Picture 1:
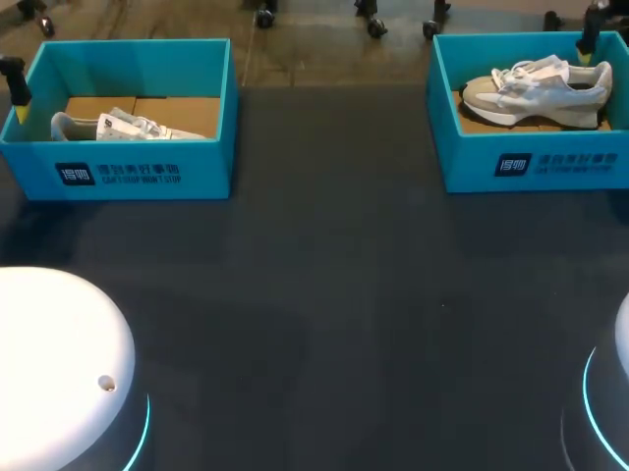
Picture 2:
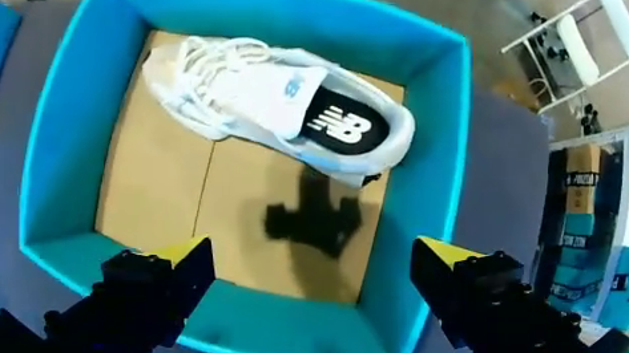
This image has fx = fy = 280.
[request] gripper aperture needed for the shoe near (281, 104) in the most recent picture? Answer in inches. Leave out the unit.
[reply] 3.2
